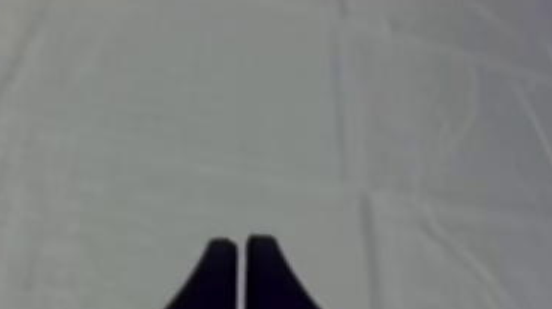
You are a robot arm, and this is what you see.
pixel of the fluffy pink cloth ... fluffy pink cloth not found
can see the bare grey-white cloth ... yes
